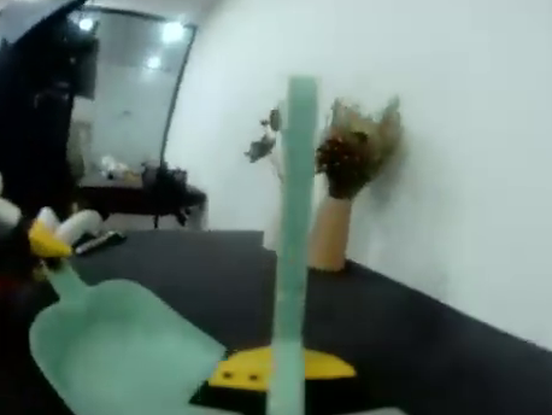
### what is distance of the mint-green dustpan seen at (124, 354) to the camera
The depth is 15.6 centimetres.

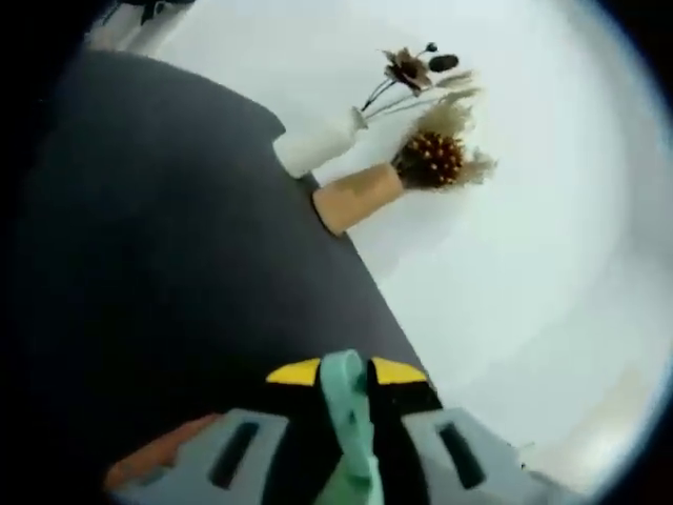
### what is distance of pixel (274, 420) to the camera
The depth is 5.4 centimetres.

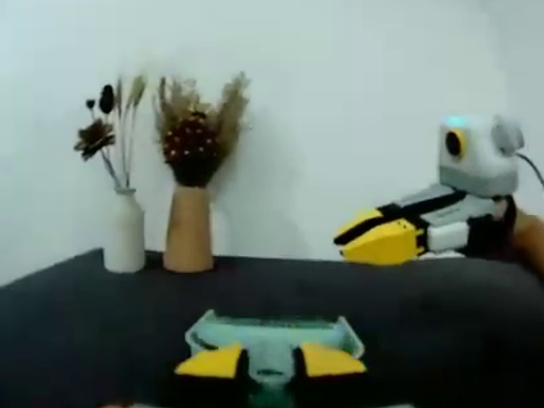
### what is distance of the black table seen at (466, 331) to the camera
The depth is 22.5 centimetres.

